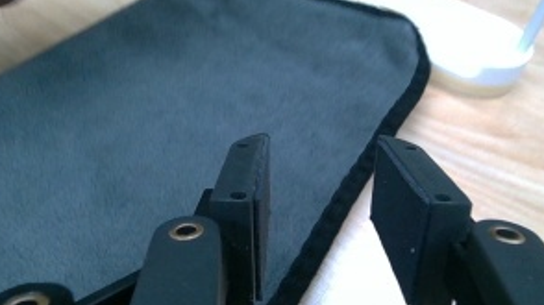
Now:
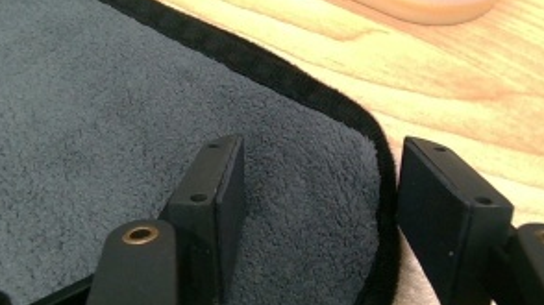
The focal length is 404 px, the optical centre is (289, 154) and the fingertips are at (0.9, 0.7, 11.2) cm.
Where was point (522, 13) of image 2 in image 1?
[525, 98]
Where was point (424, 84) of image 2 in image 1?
[466, 125]
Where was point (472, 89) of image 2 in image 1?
[493, 131]
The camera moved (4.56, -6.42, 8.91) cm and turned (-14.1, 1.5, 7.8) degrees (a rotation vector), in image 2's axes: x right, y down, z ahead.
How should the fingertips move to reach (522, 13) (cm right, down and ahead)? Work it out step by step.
In image 1: (525, 98)
Lens distortion: small
Corrected for the turn = (525, 98) rotated by (14.1, -1.5, -7.8) degrees = (511, -41)
Disparity in y = -41 - 13 = -54 px
Pixels from centre = -41 - 154 = -195 px
Depth = (focal length · move down - pixels from centre · move ahead) / disparity = (404 · (-6.42) - (-195) · 8.91) / (-54) = (-2593.68 - (-1737.45)) / (-54) = -856.23 / (-54) = 15.9 cm
Right of the camera ≈ 9.3 cm
Down from the camera ≈ -5.7 cm
Offset = (right, down, depth) - fingertips = (9.3, -5.7, 15.9) - (0.9, 0.7, 11.2) = (8.4, -6.4, 4.7) cm
If I closed now, would that point be between the fingertips? no
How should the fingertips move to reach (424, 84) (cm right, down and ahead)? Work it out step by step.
In image 1: (466, 125)
Lens distortion: small
Corrected for the turn = (466, 125) rotated by (14.1, -1.5, -7.8) degrees = (450, -2)
Disparity in y = -2 - 84 = -86 px
Pixels from centre = -2 - 154 = -156 px
Depth = (focal length · move down - pixels from centre · move ahead) / disparity = (404 · (-6.42) - (-156) · 8.91) / (-86) = (-2593.68 - (-1389.96)) / (-86) = -1203.72 / (-86) = 14.0 cm
Right of the camera = (x - centre x) · depth / focal length = (424 - 289) · 14.0 / 404 = 4.7 cm
Down from the camera = (y - centre y) · depth / focal length = (84 - 154) · 14.0 / 404 = -2.4 cm
Offset = (right, down, depth) - fingertips = (4.7, -2.4, 14.0) - (0.9, 0.7, 11.2) = (3.8, -3.1, 2.8) cm
If I closed now, would that point be between the fingertips? no
